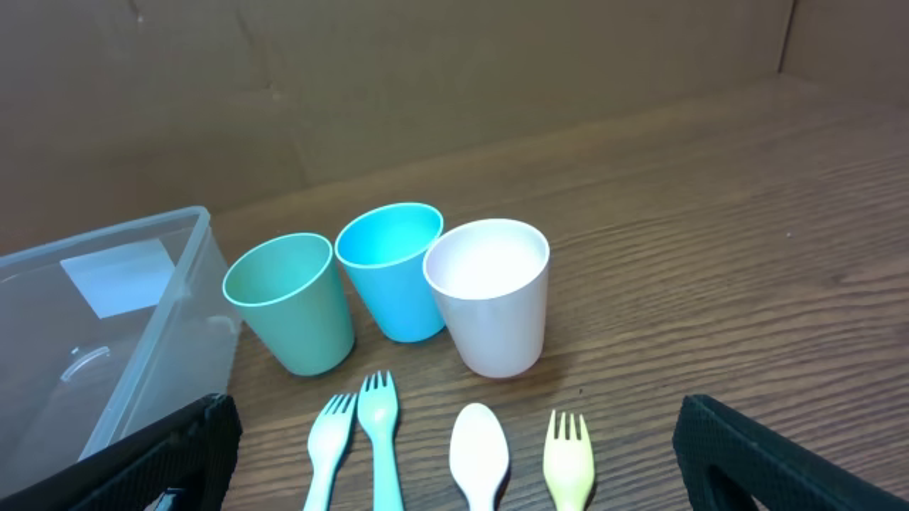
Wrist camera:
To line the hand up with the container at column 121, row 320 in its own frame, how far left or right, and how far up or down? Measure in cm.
29.3 to the left and 15.0 down
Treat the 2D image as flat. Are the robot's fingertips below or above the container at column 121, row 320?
below
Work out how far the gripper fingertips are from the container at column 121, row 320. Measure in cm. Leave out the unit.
42.5
